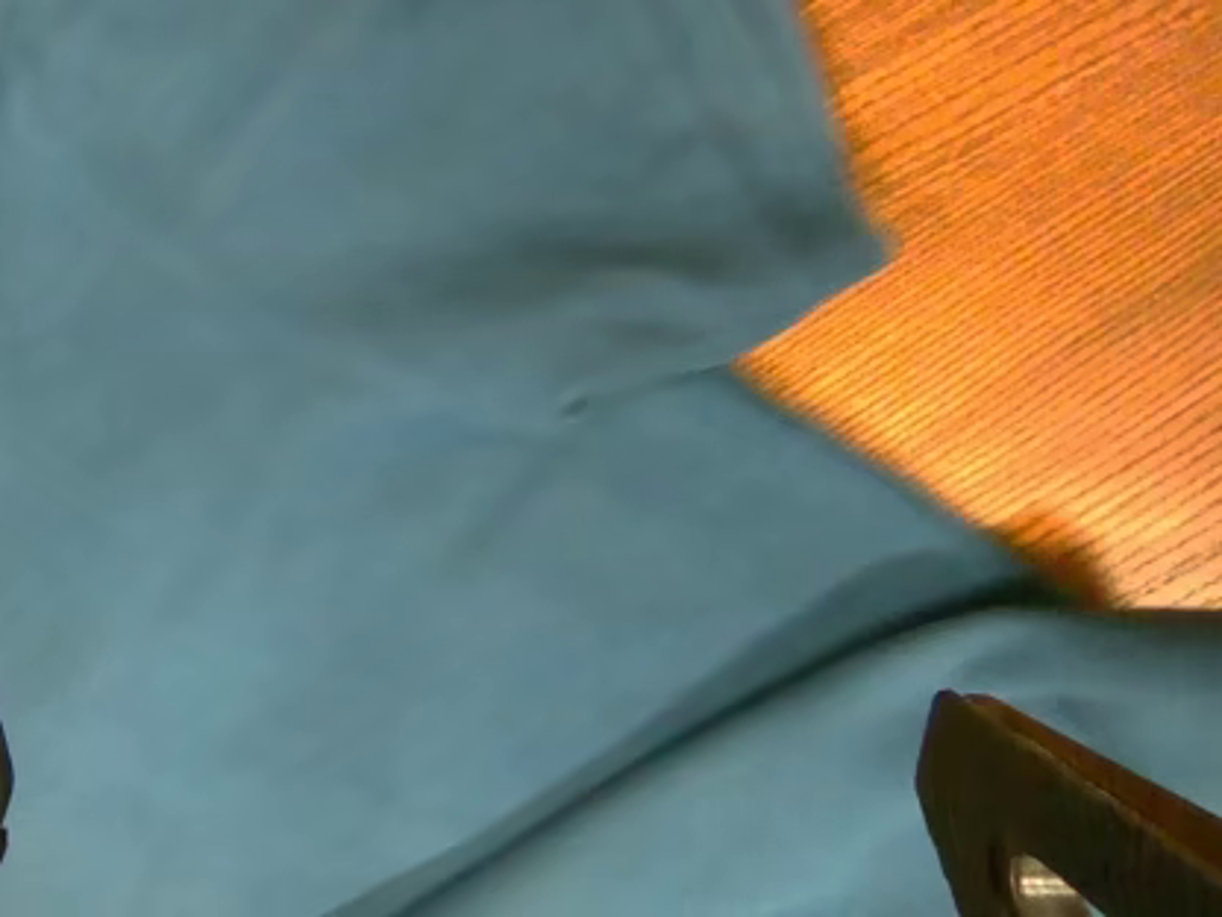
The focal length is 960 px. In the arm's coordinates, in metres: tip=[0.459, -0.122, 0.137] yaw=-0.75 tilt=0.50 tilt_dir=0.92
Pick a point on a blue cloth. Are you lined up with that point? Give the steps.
Blue cloth: at (289, 301)
Spot straight below the gripper: (518, 563)
Offset right in the picture: about -0.060 m
Offset up in the picture: about 0.066 m
Picture right, in the arm's axes = (cos(yaw), sin(yaw)) = (cos(-0.75), sin(-0.75)) = (0.732, -0.682)
Picture up, in the arm's axes = (-sin(yaw), cos(yaw)) = (0.682, 0.732)
Move = offset right * picture right + offset up * picture up = -0.060 * (0.732, -0.682) + 0.066 * (0.682, 0.732) = (0.001, 0.089) m
Goal = tip + move = (0.459, -0.122) + (0.001, 0.089) = (0.460, -0.033) m
Distance to move = sqrt(0.001^2 + 0.089^2) = 0.089 m
Lined up (within 0.02 m)? 0.089 >= 0.02, so no
